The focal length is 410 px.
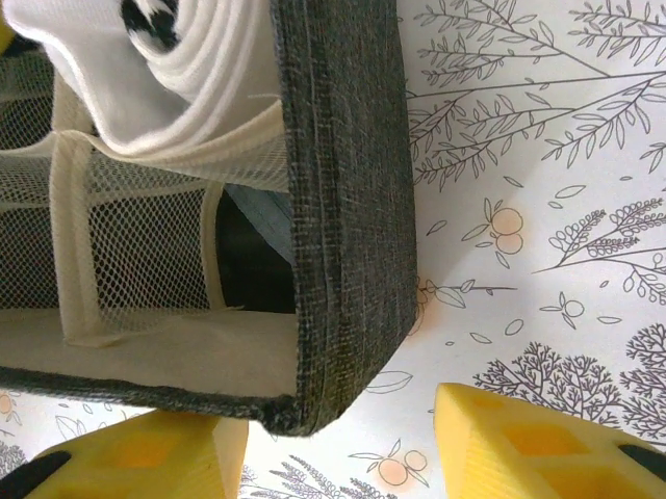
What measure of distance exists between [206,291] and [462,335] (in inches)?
3.91

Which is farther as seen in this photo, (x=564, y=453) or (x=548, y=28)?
(x=548, y=28)

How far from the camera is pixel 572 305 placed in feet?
0.45

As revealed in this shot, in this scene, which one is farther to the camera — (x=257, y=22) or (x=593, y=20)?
(x=593, y=20)

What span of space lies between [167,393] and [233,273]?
0.10 metres

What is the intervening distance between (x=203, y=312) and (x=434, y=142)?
107 millimetres

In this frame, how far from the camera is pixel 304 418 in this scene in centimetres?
6.3

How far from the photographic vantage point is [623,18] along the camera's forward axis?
12.9 cm

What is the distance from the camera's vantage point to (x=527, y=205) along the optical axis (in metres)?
0.14

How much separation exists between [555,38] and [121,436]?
166 mm

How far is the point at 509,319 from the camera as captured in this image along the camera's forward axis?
0.474ft

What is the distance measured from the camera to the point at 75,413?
0.737ft

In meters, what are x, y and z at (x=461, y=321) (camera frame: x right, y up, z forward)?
(0.046, -0.027, 0.150)

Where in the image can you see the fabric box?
(343, 208)

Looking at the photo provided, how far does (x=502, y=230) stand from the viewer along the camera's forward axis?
14.4cm

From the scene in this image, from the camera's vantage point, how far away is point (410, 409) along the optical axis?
0.16 metres

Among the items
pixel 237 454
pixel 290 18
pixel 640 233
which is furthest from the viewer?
pixel 640 233

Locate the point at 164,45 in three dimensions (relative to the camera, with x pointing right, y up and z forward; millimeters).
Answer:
(-38, 45, 88)
